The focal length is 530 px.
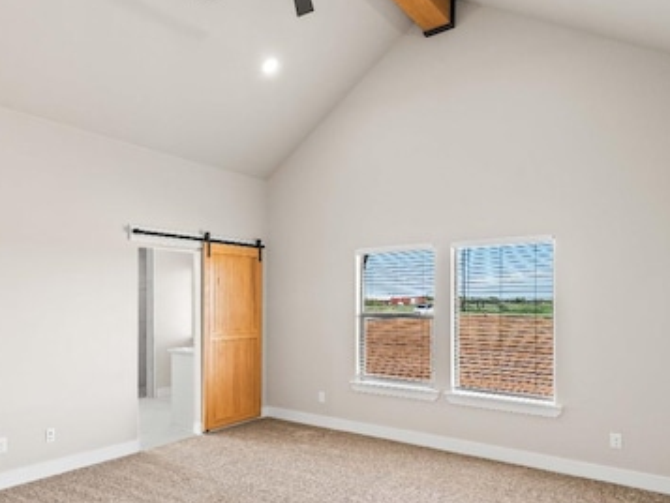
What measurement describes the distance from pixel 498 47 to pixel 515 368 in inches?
112

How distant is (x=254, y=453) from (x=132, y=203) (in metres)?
2.65

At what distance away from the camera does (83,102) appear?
4.21 m

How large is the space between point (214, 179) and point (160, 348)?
3.22 m

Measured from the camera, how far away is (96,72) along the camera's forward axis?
4.03 m

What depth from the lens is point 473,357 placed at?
16.9ft

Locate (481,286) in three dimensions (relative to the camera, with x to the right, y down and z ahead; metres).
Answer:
(1.31, 0.35, 5.16)

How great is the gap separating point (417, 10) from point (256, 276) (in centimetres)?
318

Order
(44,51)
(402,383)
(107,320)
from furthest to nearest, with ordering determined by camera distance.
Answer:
1. (402,383)
2. (107,320)
3. (44,51)

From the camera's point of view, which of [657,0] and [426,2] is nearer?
[657,0]

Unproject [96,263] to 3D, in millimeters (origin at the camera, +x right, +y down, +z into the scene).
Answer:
(-2153, 110, 4508)

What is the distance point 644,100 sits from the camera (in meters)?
4.49

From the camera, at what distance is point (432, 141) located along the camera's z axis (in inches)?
214

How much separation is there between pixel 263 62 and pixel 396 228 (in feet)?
6.75

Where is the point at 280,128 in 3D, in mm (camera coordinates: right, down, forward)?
(-629, -1309, 5862)

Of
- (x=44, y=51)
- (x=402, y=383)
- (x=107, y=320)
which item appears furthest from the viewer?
(x=402, y=383)

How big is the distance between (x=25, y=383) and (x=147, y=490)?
1.31m

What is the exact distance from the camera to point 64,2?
11.3 feet

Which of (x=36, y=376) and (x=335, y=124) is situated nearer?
(x=36, y=376)

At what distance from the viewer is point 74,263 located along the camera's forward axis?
4.32 m

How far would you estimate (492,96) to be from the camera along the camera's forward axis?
5154 mm

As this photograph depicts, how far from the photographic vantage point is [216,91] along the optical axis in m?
4.87

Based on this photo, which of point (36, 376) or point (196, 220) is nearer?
point (36, 376)
